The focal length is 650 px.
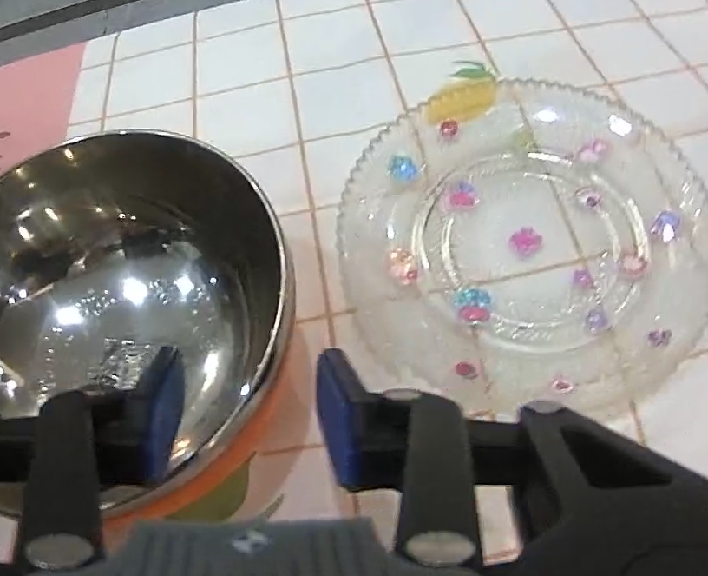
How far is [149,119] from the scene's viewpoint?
299 mm

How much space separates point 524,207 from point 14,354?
191 millimetres

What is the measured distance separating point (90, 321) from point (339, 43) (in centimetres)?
20.1

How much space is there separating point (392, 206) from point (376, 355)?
0.206 feet

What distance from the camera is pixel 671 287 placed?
8.88 inches

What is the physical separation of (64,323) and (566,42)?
0.26m

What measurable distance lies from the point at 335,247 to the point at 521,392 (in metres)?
0.09

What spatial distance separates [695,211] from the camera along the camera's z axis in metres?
0.24

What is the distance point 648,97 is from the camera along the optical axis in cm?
27.3

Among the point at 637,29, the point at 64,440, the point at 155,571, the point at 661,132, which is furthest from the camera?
the point at 637,29

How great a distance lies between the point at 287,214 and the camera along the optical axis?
26.1cm

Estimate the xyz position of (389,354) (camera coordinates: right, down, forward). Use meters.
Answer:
(0.012, 0.023, 0.225)

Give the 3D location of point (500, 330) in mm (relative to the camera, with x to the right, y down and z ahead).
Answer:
(52, 16, 226)

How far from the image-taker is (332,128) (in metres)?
0.28

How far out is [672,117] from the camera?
26.6cm

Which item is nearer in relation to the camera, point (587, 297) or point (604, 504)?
point (604, 504)

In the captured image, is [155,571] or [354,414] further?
[354,414]

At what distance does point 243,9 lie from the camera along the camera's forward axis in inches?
13.37

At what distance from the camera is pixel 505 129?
266 mm

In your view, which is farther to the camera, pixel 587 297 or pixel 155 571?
pixel 587 297

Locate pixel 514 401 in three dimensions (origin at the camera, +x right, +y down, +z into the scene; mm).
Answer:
(55, 39, 212)

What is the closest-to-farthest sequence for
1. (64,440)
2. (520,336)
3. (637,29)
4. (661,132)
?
(64,440)
(520,336)
(661,132)
(637,29)

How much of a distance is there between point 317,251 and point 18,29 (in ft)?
3.69
